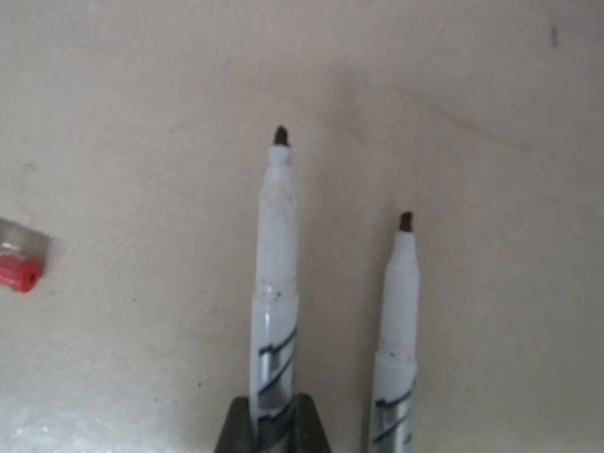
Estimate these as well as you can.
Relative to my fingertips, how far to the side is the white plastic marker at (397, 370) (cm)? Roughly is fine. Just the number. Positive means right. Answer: 3
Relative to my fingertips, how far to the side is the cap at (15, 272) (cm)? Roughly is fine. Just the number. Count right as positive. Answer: -6
